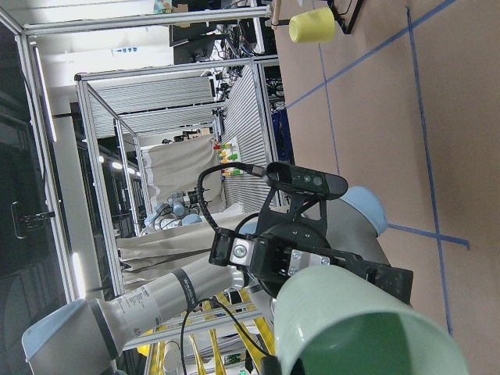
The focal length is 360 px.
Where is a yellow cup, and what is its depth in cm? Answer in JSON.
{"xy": [313, 26], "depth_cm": 80.0}
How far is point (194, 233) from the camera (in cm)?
197.2
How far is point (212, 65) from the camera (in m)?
2.149
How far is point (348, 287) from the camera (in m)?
0.176
